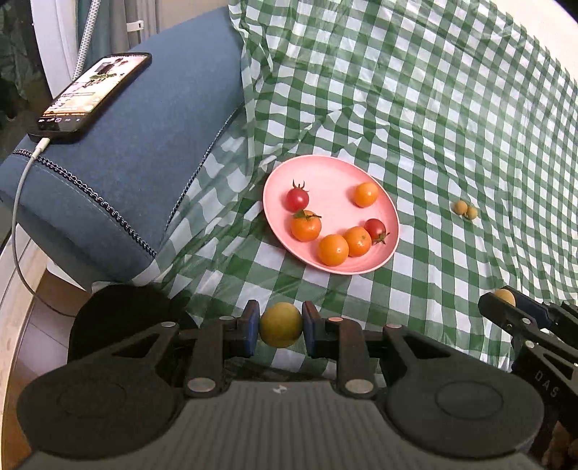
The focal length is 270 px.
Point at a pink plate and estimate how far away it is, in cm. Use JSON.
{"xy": [335, 169], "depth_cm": 40.6}
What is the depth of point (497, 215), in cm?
46.9
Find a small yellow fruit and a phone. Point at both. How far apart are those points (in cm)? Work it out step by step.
Small yellow fruit: at (281, 324), depth ~ 12.6 cm
Phone: at (94, 94), depth ~ 18.1 cm
Offset in the image plane ~ 25.4 cm
Depth offset = 18.1 - 12.6 = 5.5 cm
Straight-line distance = sqrt(offset in the image plane**2 + depth offset**2) = sqrt(25.4**2 + 5.5**2) = 26.0 cm
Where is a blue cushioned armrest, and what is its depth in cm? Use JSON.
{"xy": [144, 144], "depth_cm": 21.3}
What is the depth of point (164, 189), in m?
0.25
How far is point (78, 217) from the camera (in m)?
0.16
